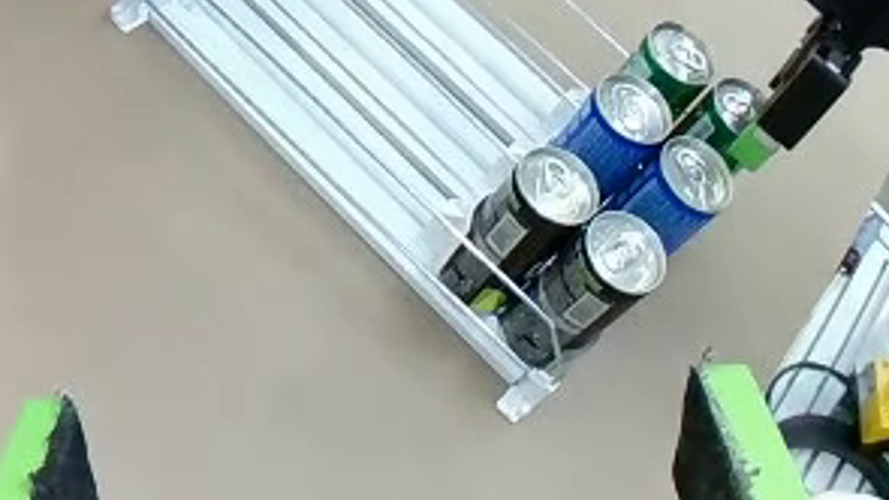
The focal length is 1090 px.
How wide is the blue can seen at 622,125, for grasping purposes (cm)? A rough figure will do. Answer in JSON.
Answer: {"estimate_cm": 6}
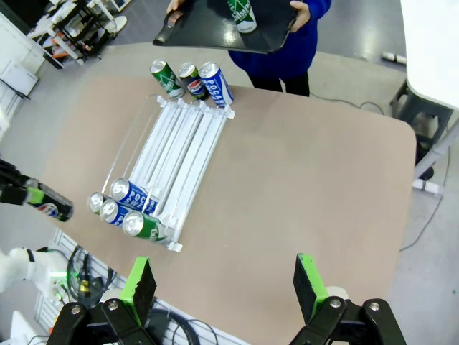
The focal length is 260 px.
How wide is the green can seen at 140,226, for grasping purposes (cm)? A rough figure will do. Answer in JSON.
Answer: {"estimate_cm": 5}
